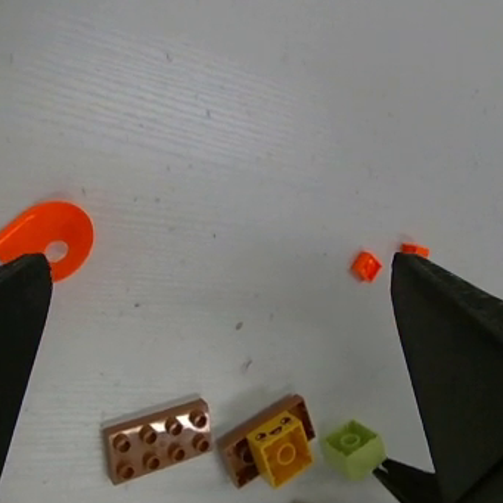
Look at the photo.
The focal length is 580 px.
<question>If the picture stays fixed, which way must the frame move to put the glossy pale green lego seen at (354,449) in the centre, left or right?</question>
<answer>Right</answer>
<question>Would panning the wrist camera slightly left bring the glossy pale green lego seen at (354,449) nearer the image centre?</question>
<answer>No</answer>
